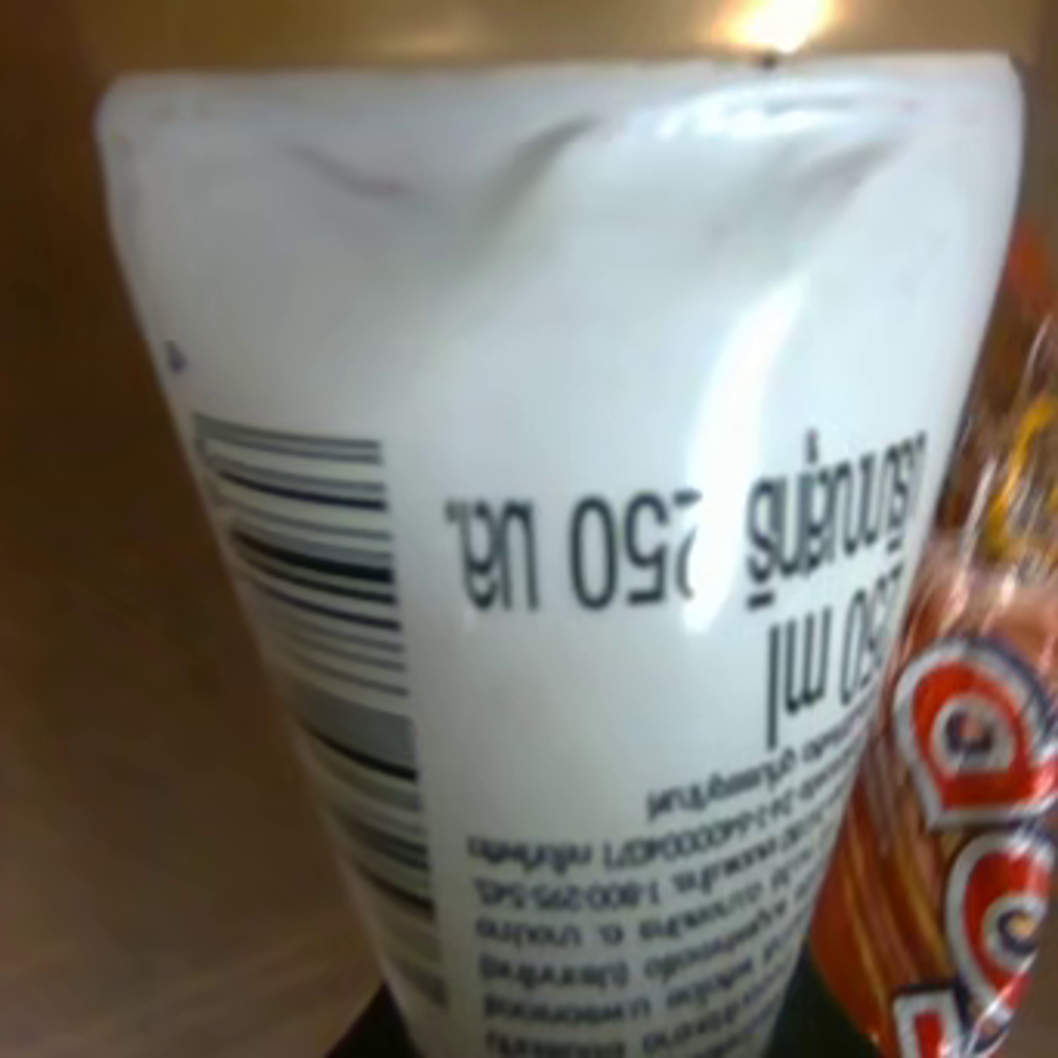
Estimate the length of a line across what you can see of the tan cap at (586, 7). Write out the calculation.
Physical size ≈ 17.0 cm
Edge pixels: (78, 7), (1037, 7)
Size in pixels = 1037 - 78 = 959 px
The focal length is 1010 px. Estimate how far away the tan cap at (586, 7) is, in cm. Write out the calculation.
Distance = focal length * physical size / size in pixels = 1010 * 17.0 / 959 = 17.9 cm
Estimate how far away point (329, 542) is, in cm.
6.0
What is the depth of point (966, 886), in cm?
16.7
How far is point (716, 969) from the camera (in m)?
0.065
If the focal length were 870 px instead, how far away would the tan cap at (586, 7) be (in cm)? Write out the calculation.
Distance = focal length * physical size / size in pixels = 870 * 17.0 / 959 = 15.4 cm
